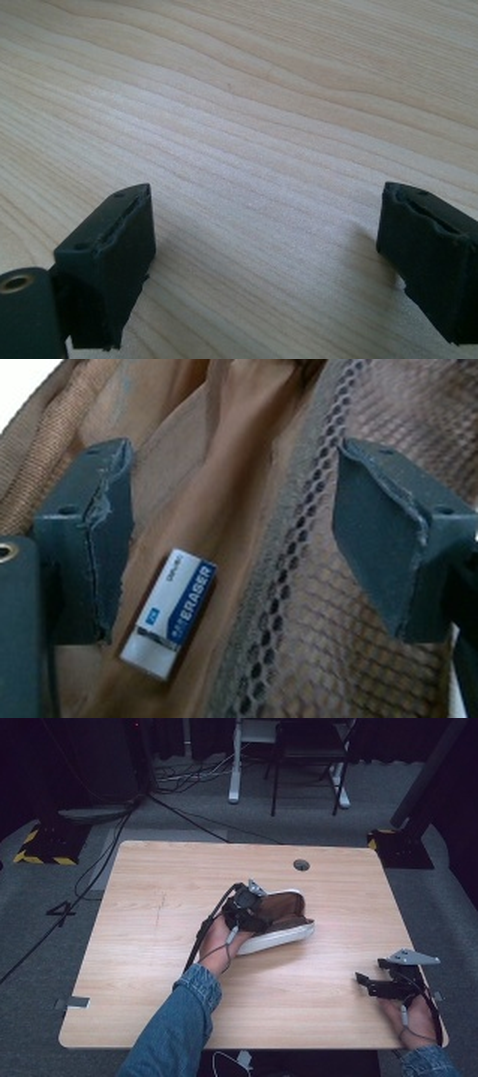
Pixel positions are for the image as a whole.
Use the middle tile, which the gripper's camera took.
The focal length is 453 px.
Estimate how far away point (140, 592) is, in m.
0.16
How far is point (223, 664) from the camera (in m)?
0.12
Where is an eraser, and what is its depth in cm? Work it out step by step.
Position in the image: (171, 613)
Edges: (142, 669), (196, 556)
Size in the image = sqrt((196 - 142)^2 + (669 - 556)^2) = 125 px
True size ≈ 4.2 cm
Depth = focal length * true size / size in the image = 453 * 4.2 / 125 = 15.2 cm
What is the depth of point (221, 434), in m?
0.20
